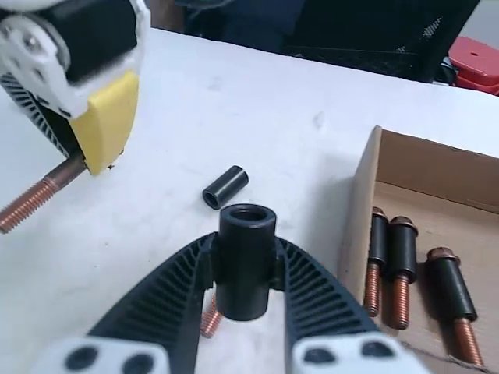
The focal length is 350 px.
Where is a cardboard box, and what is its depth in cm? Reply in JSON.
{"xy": [442, 186], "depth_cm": 27.0}
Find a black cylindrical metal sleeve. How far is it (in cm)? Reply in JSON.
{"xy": [231, 182], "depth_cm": 25.1}
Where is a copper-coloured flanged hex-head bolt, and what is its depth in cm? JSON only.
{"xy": [453, 299], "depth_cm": 20.6}
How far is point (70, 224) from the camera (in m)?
0.232
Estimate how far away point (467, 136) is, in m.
0.343
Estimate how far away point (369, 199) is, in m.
0.206
